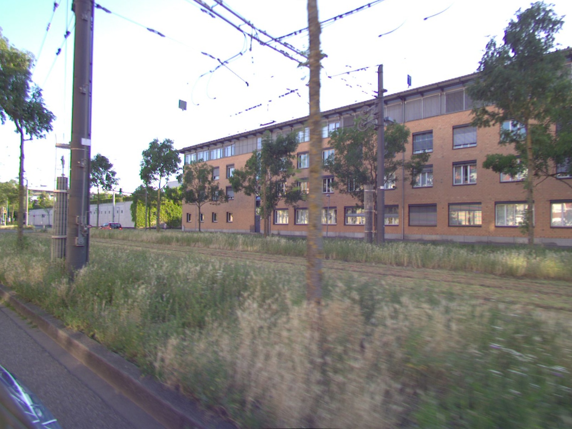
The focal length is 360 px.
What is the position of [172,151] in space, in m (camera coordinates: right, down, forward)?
(-9.27, -5.00, 29.70)

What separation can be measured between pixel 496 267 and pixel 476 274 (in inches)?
23.7

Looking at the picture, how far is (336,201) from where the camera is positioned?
39.4 m

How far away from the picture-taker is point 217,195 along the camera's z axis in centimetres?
4731

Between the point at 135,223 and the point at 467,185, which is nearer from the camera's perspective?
the point at 467,185

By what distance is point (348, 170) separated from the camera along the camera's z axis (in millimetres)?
29993

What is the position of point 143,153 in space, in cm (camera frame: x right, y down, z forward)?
(-1144, -475, 2926)

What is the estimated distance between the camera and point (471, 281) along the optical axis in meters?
8.68

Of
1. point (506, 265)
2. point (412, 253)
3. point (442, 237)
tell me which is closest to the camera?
point (506, 265)

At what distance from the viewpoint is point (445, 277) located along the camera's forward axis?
950 centimetres

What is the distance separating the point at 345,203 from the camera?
3862 centimetres

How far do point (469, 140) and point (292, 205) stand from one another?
17569 millimetres

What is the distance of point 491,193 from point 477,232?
328 cm

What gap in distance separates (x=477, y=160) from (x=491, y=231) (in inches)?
231

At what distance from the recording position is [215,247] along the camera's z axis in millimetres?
19764

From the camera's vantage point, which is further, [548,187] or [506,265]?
[548,187]

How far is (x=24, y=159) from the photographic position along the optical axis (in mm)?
12698

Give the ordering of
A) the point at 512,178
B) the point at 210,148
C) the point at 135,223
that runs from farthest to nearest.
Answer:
the point at 135,223 > the point at 210,148 > the point at 512,178

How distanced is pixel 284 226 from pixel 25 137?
111ft

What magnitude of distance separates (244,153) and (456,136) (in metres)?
29.3

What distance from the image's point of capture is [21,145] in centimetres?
1258

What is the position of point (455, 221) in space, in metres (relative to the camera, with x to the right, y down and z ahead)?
(15.04, 0.60, 30.98)

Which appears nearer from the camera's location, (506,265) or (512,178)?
(506,265)
